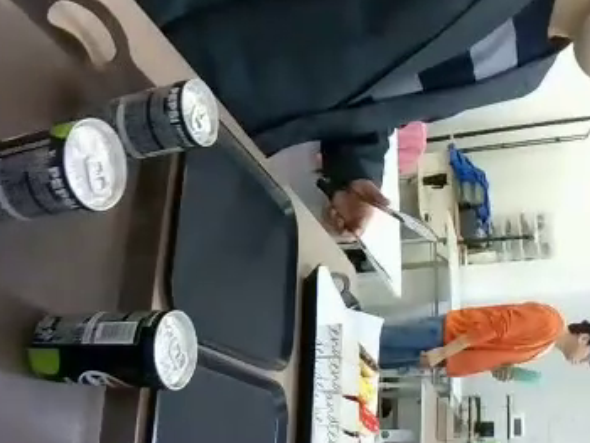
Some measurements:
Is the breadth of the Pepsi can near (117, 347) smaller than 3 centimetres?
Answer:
no
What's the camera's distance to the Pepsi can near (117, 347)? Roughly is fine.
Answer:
15 inches
